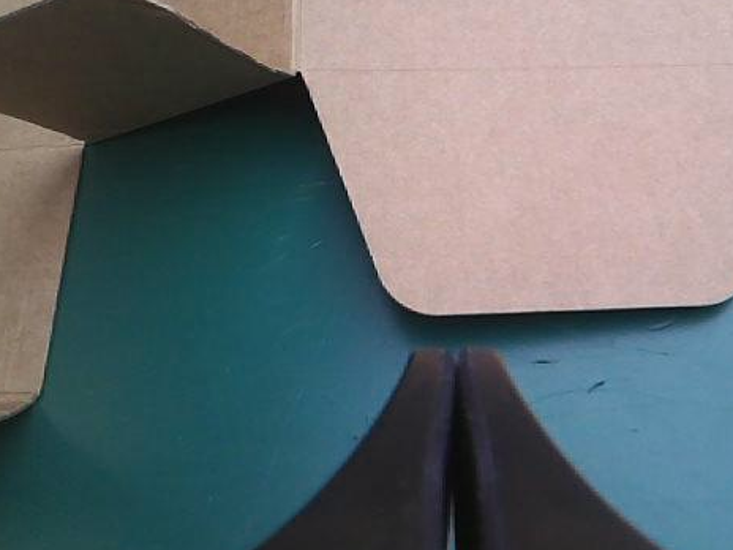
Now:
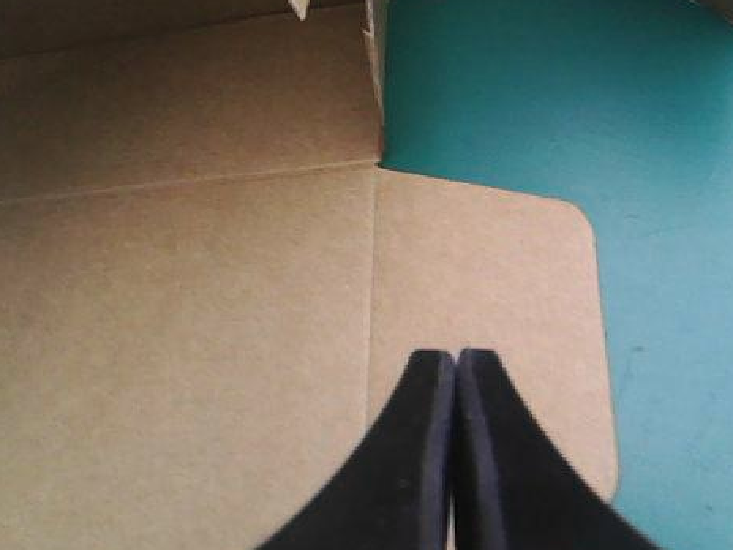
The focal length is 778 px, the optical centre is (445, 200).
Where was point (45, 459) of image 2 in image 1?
out of view
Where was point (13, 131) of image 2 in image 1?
out of view
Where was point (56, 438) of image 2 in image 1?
out of view
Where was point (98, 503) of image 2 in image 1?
out of view
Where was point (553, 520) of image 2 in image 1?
on the gripper
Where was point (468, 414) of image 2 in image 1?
on the gripper
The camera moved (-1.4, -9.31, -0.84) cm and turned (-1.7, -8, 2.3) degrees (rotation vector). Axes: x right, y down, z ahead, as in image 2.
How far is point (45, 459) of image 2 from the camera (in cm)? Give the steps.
Match in image 1: out of view, so can't triangulate
Depth by eye ≈ 33.9 cm
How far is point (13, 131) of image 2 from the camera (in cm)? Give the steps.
Match in image 1: out of view, so can't triangulate
Depth by eye ≈ 42.2 cm
